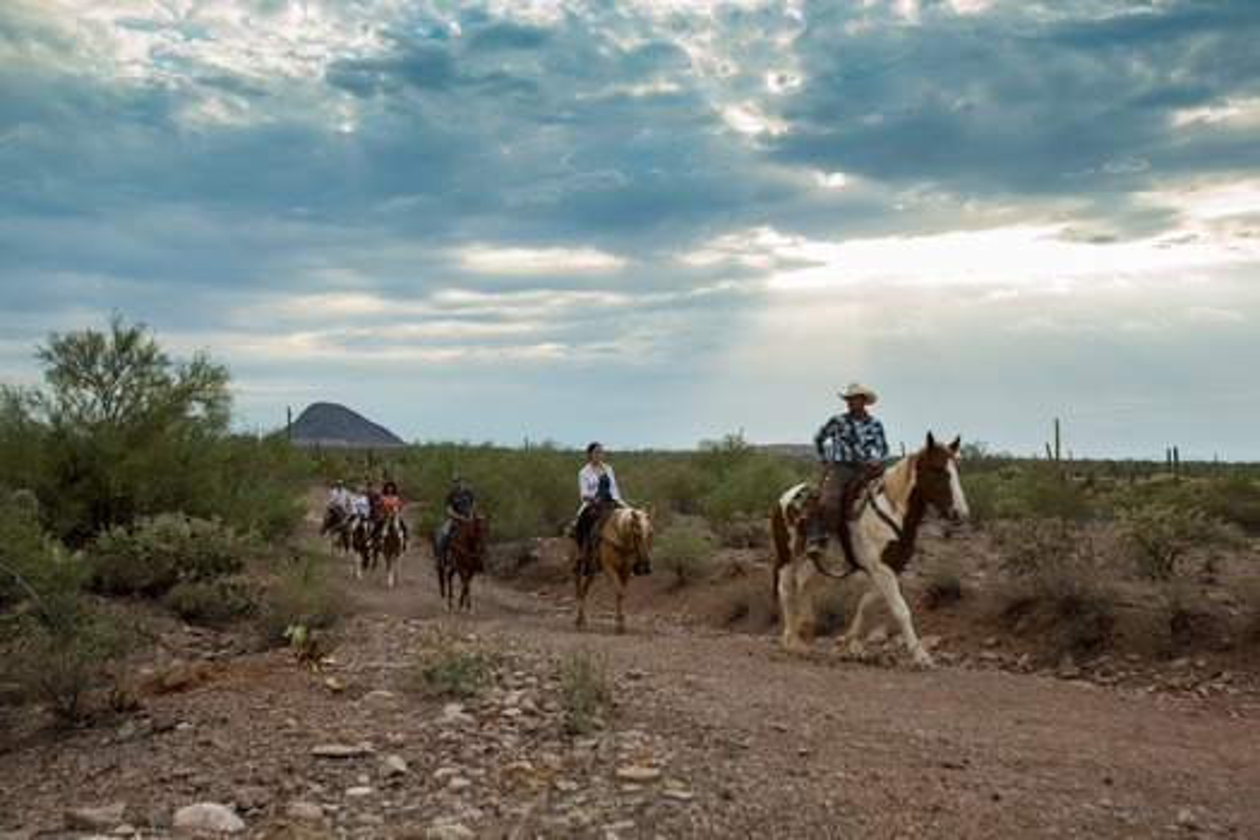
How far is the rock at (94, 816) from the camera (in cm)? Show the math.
Edge pixels: (63, 821), (124, 813)
Real size: about 37.4 cm
Apparent size = sqrt((124 - 63)^2 + (821 - 813)^2) = 62 px
Focal length: about 1160 px
Depth = focal length * real size / apparent size = 1160 * 37.4 / 62 = 699.7 cm
